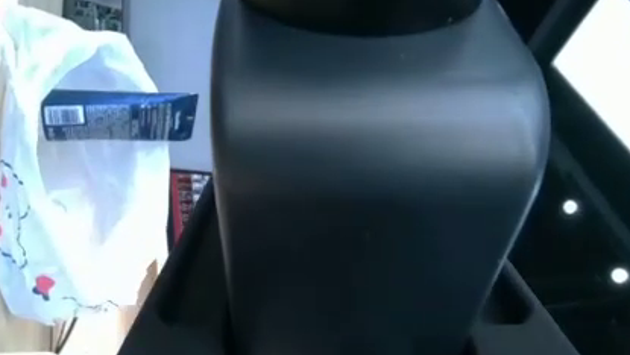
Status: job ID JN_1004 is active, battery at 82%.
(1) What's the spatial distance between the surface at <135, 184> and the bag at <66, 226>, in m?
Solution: Approx. 0.217 m
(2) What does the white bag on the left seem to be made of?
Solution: It seems to be made of thin plastic.
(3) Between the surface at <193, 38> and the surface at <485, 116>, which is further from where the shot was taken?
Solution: The surface at <193, 38>
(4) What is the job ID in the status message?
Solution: The job ID is JN_1004.
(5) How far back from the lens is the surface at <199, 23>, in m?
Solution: Approx. 1.164 m
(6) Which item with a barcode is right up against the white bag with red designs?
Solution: a dark blue packet
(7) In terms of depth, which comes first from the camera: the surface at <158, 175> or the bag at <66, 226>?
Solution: The bag at <66, 226>
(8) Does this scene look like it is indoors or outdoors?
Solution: indoors
